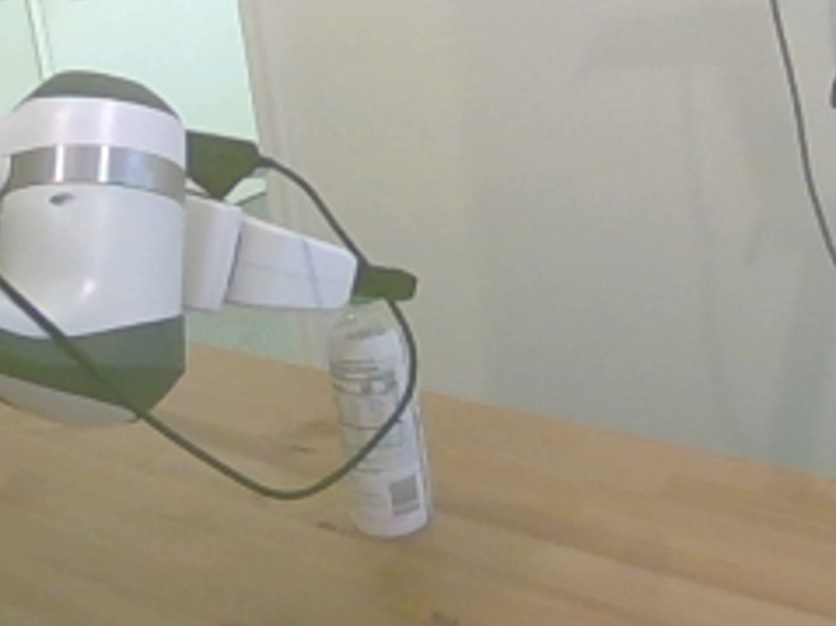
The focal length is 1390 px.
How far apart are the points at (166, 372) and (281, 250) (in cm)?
13.2
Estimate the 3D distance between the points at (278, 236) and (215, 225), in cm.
3.8
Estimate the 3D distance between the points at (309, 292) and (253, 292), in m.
0.04
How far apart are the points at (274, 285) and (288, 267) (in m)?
0.01
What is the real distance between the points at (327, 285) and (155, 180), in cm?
15.0
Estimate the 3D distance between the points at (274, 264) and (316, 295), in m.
0.03
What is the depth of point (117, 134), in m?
0.70
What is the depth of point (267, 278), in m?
0.80
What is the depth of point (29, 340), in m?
0.65
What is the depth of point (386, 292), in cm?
92.6
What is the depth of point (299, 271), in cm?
80.5
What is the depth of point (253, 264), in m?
0.80
